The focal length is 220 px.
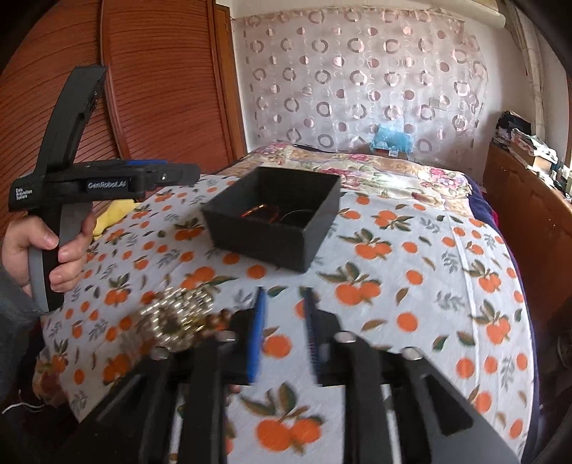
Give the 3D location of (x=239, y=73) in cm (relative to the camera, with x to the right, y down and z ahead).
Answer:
(-46.9, -173.5, 175.5)

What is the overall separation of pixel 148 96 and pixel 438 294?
1157 mm

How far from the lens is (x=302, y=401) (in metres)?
0.13

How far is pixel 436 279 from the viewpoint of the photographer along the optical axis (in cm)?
19.4

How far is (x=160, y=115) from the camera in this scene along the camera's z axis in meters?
0.79

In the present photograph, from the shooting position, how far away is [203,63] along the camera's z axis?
87.1 centimetres

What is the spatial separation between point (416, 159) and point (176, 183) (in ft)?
6.72

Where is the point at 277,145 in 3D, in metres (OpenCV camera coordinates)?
(-0.049, -0.661, 1.418)

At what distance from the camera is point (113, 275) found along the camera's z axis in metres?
0.24

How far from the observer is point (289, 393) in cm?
13.4

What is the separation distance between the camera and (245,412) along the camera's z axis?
0.402 ft

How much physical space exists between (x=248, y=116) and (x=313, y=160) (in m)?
1.28

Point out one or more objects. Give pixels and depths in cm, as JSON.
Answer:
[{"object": "wooden wardrobe", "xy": [161, 89], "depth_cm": 72.9}]

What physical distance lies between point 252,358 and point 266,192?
0.28 meters

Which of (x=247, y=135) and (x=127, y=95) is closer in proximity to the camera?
(x=127, y=95)

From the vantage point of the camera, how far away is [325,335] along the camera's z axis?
0.264 feet

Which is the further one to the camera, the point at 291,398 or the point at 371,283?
the point at 371,283

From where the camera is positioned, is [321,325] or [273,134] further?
[273,134]
